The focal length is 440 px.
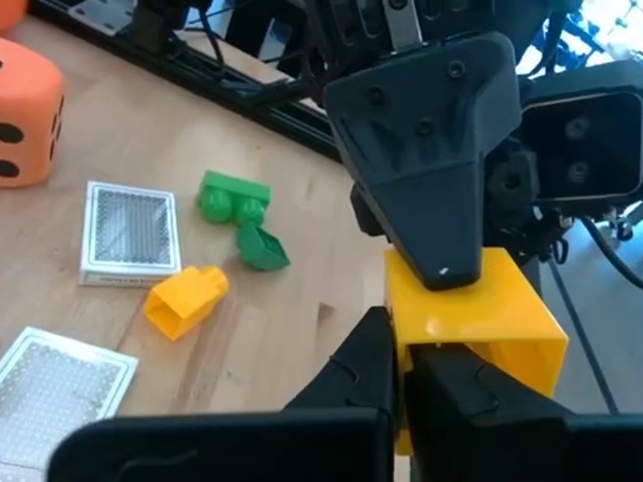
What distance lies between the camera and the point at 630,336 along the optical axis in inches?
86.64

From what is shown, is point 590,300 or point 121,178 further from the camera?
point 590,300

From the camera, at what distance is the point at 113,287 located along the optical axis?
0.324m

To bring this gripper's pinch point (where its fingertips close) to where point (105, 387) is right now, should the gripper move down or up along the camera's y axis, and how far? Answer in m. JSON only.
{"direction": "down", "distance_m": 0.065}

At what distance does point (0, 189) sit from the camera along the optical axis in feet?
1.116

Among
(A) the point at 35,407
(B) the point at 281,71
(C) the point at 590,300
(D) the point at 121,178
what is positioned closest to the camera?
(A) the point at 35,407

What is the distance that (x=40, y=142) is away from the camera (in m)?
0.319

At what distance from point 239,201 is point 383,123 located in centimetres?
29.2

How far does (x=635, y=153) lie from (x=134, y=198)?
1.128 ft

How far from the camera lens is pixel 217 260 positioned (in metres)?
0.384

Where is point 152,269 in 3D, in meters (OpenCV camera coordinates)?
(-0.124, 0.021, 0.327)

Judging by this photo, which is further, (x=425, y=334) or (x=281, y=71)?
(x=281, y=71)

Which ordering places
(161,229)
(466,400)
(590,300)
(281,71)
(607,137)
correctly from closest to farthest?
(466,400)
(607,137)
(161,229)
(281,71)
(590,300)

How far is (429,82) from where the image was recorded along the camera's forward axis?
0.414 feet

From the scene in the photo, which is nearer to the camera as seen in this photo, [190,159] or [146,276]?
[146,276]

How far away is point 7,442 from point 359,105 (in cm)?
23.7

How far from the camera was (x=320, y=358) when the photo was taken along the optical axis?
1.181ft

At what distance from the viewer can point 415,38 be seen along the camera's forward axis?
5.31 inches

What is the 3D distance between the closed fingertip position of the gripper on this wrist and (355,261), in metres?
0.356

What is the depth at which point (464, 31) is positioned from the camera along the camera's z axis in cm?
13.9

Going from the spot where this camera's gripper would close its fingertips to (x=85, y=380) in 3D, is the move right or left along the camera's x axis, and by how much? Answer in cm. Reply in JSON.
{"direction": "left", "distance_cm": 15.4}

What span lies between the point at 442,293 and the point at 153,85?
20.30 inches

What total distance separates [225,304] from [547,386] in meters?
0.299

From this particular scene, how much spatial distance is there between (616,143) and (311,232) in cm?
33.4

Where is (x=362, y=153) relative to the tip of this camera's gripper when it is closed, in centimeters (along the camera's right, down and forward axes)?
(-0.6, -4.6, 1.7)

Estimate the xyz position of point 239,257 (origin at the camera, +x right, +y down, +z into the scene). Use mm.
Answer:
(-73, 15, 396)

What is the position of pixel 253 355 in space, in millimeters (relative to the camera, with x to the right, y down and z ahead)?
(-51, 88, 336)
